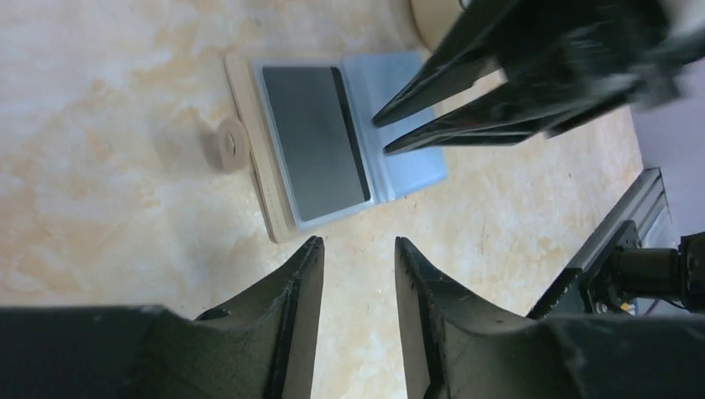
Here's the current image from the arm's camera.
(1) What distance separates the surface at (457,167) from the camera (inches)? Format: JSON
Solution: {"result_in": 11.7}
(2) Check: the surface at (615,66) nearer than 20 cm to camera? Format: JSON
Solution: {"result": true}
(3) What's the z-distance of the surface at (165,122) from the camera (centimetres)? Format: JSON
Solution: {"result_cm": 16.7}
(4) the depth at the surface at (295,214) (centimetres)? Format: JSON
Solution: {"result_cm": 19.6}
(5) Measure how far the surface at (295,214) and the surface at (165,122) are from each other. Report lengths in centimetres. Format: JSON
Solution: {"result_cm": 7.7}
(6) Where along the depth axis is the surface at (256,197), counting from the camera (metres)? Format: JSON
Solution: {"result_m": 0.191}
